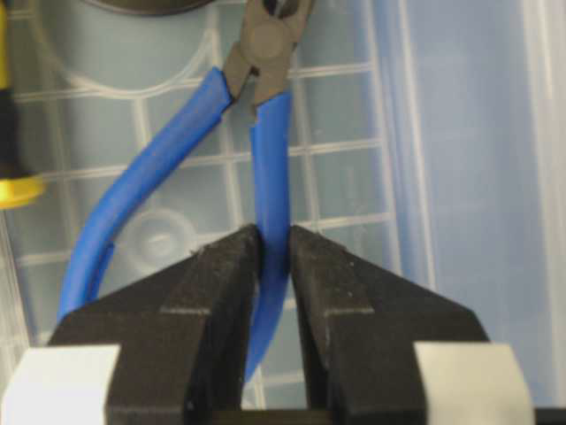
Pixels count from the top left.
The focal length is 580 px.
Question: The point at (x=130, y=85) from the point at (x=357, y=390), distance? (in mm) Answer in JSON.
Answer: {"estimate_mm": 141}

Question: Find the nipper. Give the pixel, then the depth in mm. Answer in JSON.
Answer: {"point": [264, 133], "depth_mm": 139}

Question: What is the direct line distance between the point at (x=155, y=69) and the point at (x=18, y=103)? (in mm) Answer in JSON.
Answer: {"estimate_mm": 45}

